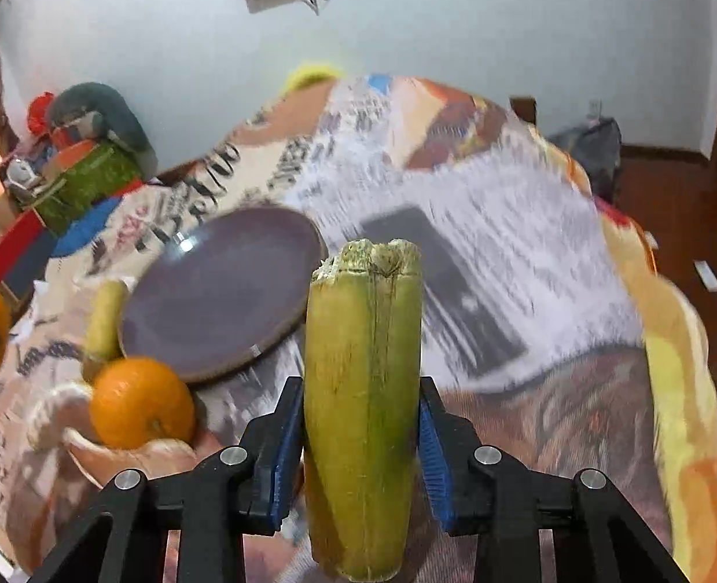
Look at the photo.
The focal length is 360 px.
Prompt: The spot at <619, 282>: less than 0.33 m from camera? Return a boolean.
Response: true

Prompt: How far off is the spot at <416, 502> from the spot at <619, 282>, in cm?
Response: Estimated: 22.7 cm.

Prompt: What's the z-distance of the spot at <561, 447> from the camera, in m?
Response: I'd say 0.161 m.

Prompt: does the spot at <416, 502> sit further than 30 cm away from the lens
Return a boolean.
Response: false

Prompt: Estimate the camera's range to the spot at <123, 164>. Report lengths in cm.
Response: I'd say 141.1 cm.

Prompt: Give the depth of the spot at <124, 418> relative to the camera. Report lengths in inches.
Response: The depth is 6.1 in.

